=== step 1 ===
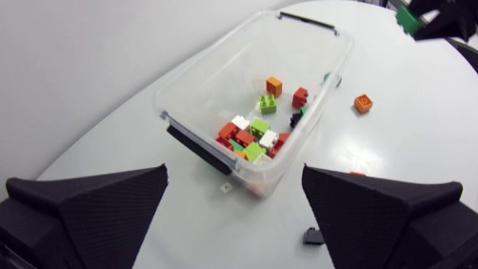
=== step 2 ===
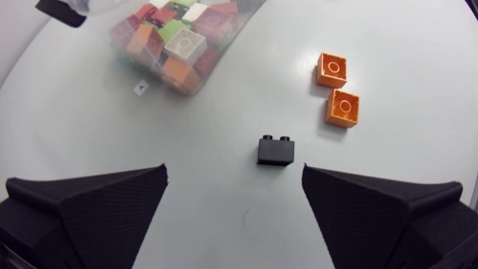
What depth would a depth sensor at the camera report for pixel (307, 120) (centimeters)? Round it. 22
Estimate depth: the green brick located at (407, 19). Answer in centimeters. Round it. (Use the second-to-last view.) 16
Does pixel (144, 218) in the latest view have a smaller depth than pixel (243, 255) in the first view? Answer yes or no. yes
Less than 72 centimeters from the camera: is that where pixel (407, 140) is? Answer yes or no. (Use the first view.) yes
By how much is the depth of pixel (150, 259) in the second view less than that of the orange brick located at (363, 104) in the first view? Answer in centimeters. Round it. 21
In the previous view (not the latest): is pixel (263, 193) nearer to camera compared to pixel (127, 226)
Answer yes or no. no
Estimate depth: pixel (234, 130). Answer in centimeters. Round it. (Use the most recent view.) 22
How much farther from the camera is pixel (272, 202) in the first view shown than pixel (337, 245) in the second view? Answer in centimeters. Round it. 27
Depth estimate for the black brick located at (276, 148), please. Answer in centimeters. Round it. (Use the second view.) 19
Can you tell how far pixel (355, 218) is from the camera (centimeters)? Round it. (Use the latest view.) 7
